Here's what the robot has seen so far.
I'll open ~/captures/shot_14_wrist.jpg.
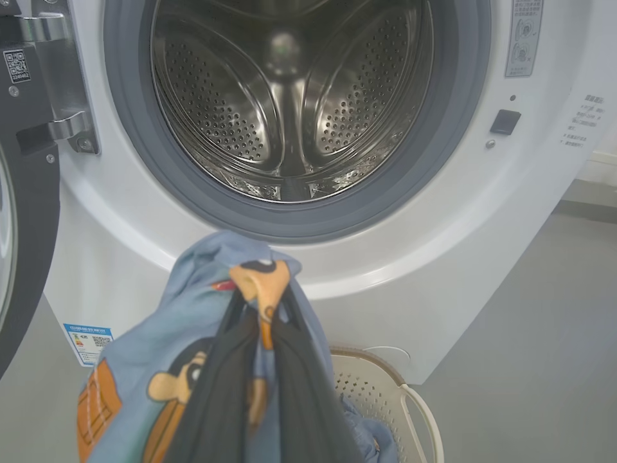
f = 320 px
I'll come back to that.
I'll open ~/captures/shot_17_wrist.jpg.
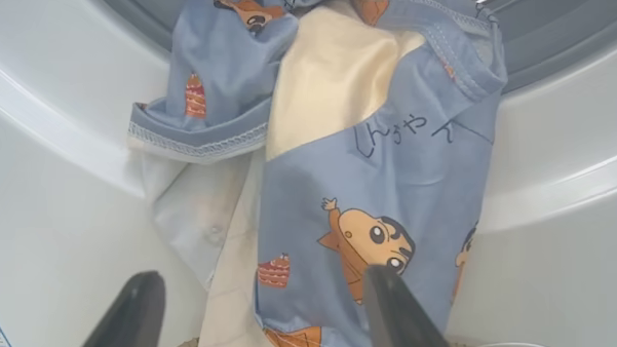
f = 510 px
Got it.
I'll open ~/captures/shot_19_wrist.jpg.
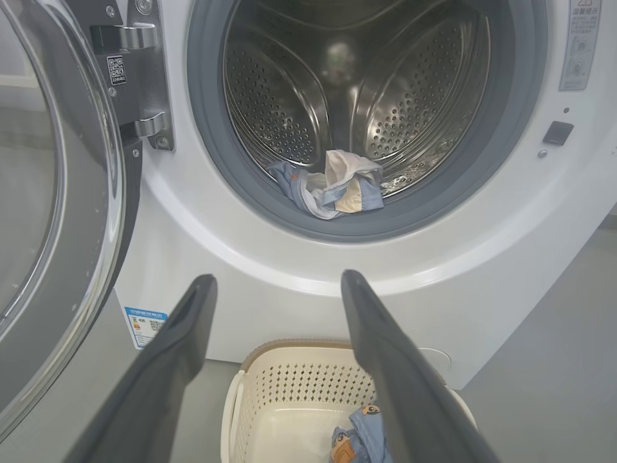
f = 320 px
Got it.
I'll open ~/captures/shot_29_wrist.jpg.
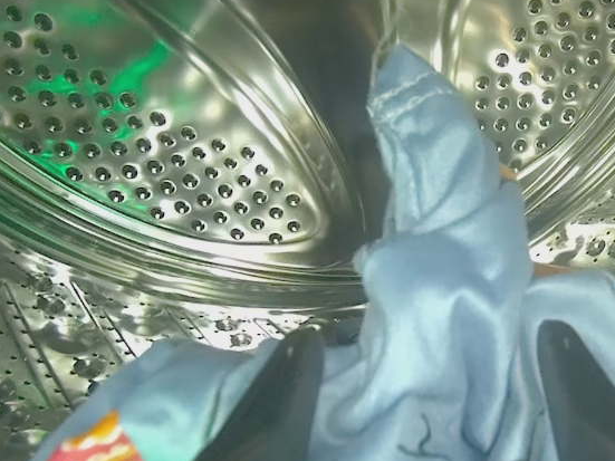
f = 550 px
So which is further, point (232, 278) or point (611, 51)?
Point (232, 278) is the more distant one.
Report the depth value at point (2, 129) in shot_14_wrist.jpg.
Roughly 18.4 centimetres.
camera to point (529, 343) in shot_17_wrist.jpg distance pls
36.6 centimetres from the camera.
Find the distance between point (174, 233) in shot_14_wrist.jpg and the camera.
It's roughly 35.0 centimetres from the lens.
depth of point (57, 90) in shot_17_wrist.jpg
I'd say 25.2 centimetres.
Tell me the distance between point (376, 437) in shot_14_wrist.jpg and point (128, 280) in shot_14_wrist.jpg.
Around 36.9 centimetres, point to point.
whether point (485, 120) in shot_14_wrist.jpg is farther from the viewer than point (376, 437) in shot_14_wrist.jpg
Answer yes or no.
No
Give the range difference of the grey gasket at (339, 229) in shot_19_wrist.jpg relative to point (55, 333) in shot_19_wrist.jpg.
About 20.0 centimetres.
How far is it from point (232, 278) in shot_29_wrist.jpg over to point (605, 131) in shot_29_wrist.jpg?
My estimate is 28.2 centimetres.
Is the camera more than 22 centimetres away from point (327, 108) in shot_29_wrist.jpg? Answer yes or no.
Yes
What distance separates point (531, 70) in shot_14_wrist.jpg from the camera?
It's 28.5 centimetres away.
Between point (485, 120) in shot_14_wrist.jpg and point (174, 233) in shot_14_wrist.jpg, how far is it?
That's roughly 34.1 centimetres.
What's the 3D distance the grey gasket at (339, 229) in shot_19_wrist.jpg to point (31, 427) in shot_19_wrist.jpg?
Close to 50.8 centimetres.
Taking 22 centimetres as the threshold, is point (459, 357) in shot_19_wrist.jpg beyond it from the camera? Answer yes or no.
Yes
